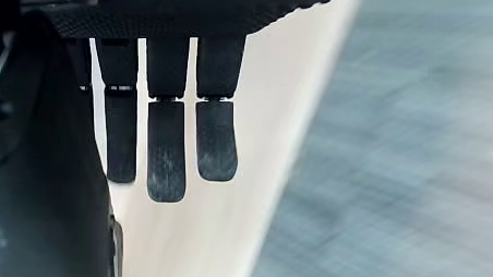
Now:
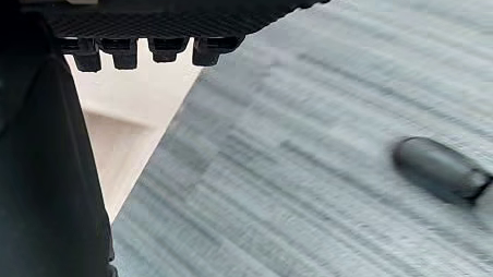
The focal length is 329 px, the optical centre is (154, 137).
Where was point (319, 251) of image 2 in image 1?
out of view
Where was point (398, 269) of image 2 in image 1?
out of view
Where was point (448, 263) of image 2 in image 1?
out of view
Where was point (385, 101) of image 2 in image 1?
out of view
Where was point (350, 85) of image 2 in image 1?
out of view
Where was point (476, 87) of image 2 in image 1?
out of view
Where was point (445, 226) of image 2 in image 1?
out of view
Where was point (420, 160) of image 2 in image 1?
out of view
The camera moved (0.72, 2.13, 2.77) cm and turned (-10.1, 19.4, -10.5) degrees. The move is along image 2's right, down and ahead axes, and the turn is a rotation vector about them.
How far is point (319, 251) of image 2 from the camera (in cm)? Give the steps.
Match in image 1: out of view, so can't triangulate
Depth ≈ 53.5 cm
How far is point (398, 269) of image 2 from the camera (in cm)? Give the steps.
Match in image 1: out of view, so can't triangulate
Depth ≈ 48.6 cm
